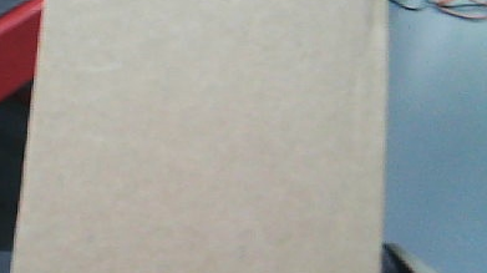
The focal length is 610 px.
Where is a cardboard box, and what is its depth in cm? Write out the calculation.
Location: (208, 90)
Edge pixels: (29, 135), (384, 147)
Size in pixels = √((384 − 29)² + (147 − 135)²) = 355 px
Actual size ≈ 4.9 cm
Depth = focal length × actual size / size in pixels = 610 × 4.9 / 355 = 8.4 cm
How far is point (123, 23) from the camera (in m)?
0.088
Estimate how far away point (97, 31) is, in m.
0.088
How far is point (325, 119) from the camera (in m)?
0.084
